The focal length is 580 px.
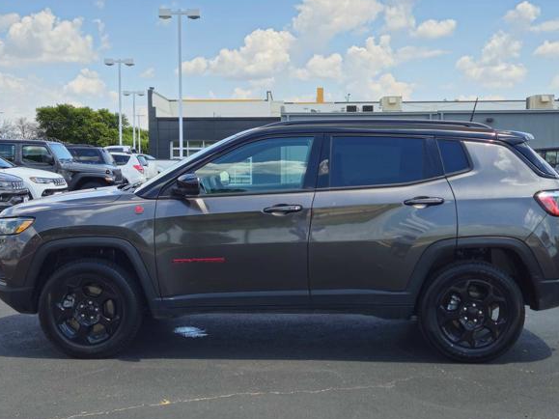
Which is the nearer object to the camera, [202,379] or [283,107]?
[202,379]

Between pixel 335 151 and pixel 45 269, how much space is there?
2.50 meters

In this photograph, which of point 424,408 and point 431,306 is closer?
point 424,408

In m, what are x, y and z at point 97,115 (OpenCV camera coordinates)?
(-21.86, -11.28, 69.89)

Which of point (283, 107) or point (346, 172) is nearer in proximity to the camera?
point (346, 172)

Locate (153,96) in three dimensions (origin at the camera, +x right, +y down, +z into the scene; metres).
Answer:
(-9.63, -8.64, 44.41)

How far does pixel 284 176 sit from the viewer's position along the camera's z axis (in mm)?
4511

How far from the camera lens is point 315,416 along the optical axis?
3.63m

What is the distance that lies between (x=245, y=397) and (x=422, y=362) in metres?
1.51

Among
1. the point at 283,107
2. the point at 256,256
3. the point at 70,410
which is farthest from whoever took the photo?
the point at 283,107

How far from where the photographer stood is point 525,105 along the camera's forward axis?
5173cm

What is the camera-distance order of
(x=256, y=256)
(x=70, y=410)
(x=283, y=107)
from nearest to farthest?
(x=70, y=410) → (x=256, y=256) → (x=283, y=107)

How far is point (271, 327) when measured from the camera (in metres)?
5.53

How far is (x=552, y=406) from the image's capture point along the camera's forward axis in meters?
3.80

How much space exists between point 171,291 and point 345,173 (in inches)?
63.6

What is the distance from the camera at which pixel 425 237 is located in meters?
4.34

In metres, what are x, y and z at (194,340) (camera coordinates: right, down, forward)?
(-0.75, 1.16, 5.12)

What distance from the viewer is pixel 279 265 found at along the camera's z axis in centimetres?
439

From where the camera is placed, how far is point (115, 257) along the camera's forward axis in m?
4.68

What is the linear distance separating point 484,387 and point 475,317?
0.60 m

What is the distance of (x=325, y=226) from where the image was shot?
437 centimetres

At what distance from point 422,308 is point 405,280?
0.27m

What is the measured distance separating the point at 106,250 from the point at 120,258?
123 millimetres
